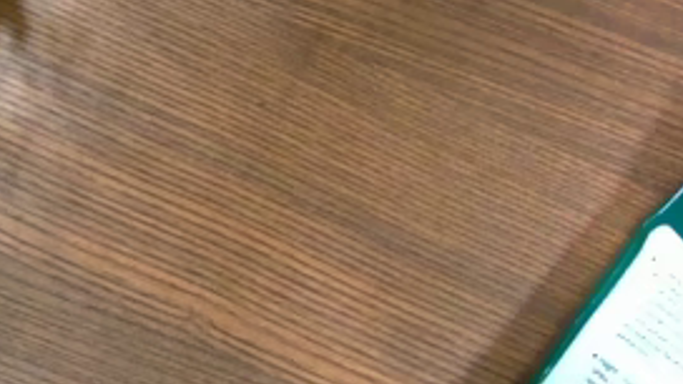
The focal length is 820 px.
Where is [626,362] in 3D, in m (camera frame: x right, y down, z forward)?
(0.084, 0.051, 0.259)

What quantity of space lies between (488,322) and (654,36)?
0.343 ft

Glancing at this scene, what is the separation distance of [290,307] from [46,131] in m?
0.092

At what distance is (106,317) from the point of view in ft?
0.797

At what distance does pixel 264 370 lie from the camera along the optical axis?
0.253 meters

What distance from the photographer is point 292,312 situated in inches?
10.00

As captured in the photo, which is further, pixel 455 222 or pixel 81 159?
pixel 455 222

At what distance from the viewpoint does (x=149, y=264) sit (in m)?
0.245

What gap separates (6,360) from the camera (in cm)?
23.7

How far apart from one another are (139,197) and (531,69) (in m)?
0.129

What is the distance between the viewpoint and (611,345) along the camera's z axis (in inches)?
10.22

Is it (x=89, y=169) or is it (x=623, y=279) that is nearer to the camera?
(x=89, y=169)

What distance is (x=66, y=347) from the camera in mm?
241

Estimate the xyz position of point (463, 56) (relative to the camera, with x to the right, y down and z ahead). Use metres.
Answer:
(0.037, -0.042, 0.263)

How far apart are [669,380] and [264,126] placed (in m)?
0.143

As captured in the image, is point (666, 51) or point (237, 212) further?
point (666, 51)

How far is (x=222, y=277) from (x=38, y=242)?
57 millimetres

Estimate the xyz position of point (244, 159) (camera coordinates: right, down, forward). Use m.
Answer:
(-0.030, -0.010, 0.250)

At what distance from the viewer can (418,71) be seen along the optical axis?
0.853ft

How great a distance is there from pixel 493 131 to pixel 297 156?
0.062 m

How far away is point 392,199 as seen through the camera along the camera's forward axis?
0.851 feet
